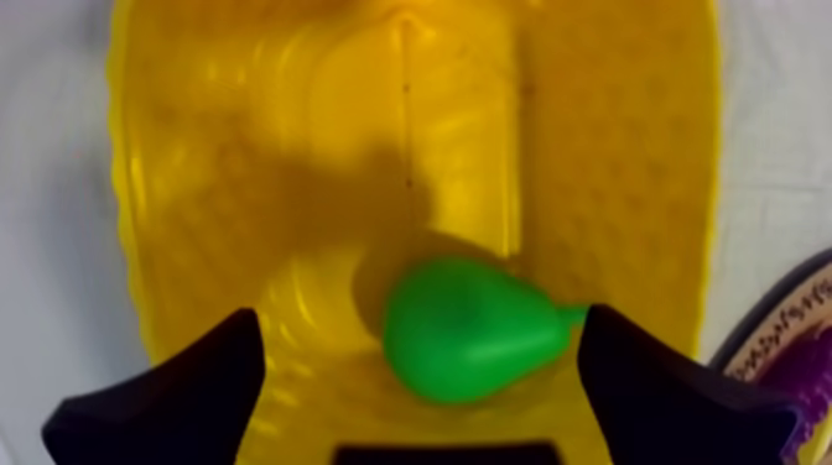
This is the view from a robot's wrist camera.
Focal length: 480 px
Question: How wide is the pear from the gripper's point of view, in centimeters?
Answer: 7.3

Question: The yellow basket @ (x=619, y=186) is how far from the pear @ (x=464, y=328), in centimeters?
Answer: 8.7

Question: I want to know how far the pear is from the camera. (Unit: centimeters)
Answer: 19.1

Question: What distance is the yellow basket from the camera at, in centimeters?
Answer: 18.6

